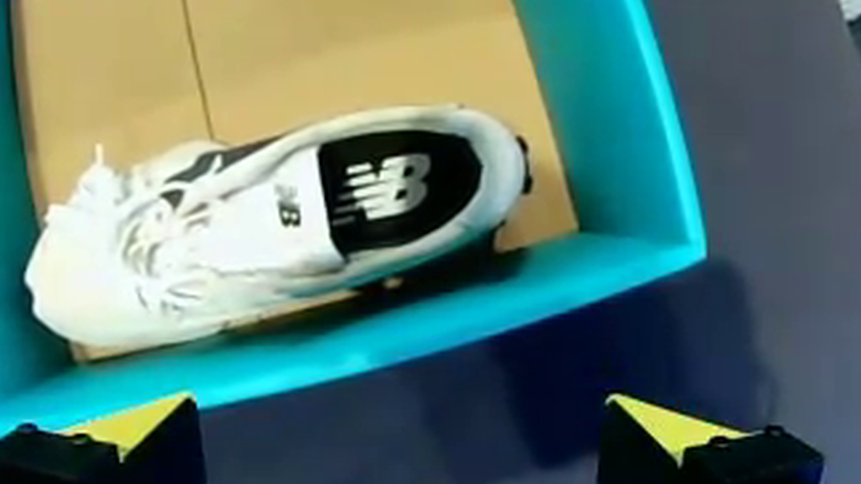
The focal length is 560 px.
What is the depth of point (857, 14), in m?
0.96
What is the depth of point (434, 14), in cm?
34.4
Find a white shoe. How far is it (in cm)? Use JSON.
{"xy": [290, 230], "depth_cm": 23.3}
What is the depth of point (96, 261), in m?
0.25
